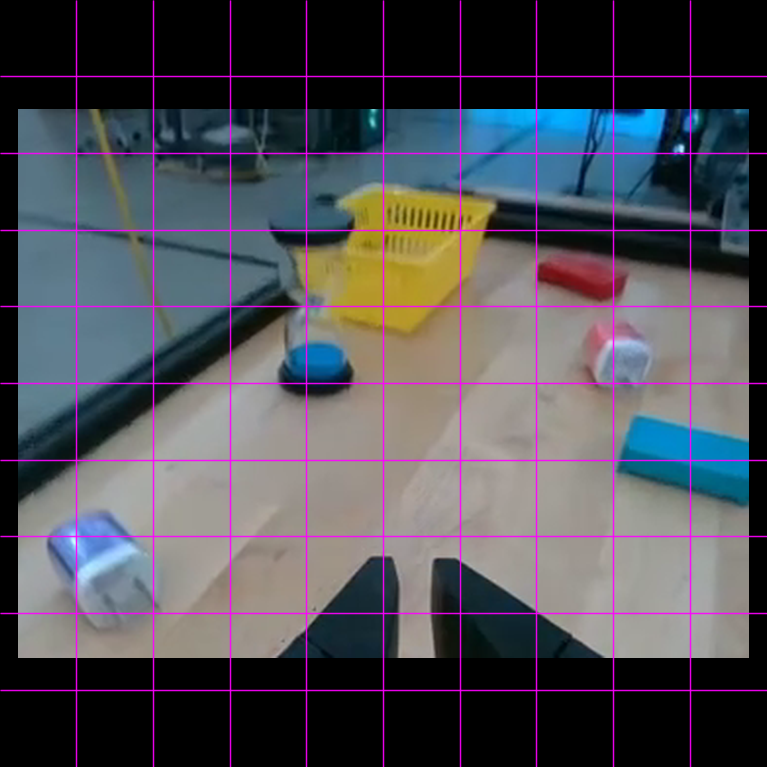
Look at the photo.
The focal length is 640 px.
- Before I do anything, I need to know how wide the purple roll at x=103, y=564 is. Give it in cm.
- 2.9 centimetres
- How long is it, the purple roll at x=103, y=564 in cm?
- 4.7 centimetres
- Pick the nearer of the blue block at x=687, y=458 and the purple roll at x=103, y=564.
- the purple roll
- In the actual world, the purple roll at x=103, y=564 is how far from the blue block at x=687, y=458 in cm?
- 26.5 centimetres
